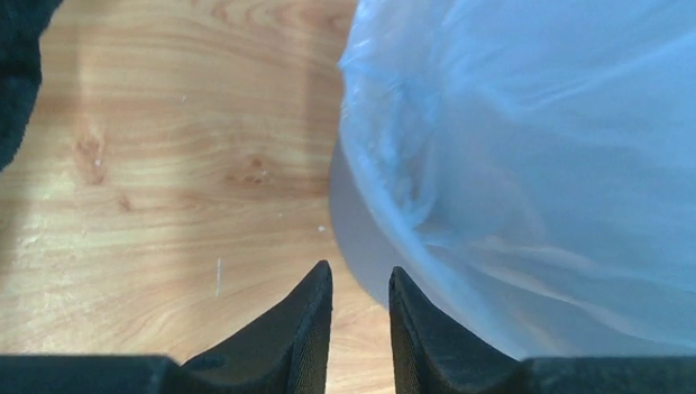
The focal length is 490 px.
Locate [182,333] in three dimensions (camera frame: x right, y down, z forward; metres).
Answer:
(-0.095, 0.079, 0.279)

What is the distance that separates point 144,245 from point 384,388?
18.1 centimetres

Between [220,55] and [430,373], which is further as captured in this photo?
[220,55]

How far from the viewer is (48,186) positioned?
257mm

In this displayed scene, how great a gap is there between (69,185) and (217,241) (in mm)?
83

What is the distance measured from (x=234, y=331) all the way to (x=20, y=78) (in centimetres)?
17.1

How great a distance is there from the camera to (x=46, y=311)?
0.253 m

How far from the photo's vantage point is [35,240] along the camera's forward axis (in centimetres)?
25.3

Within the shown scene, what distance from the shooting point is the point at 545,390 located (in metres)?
0.033

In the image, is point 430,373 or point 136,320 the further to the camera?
point 136,320

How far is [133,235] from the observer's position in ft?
0.892

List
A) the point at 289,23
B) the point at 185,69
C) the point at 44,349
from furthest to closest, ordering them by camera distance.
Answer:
the point at 289,23 → the point at 185,69 → the point at 44,349

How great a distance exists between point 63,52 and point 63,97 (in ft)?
0.080

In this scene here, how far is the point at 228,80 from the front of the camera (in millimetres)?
298

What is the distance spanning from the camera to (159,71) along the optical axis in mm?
283

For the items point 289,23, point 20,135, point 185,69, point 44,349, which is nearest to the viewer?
point 20,135

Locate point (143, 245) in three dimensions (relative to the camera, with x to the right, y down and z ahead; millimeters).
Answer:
(-115, 27, 273)

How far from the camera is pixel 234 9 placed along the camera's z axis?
0.992 ft

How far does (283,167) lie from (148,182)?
0.260 feet

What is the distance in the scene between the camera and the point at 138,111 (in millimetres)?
277

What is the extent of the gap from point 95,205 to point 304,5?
17.9cm

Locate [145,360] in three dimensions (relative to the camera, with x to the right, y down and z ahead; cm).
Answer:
(-1.5, 1.2, 3.5)

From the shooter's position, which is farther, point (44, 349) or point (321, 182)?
point (321, 182)
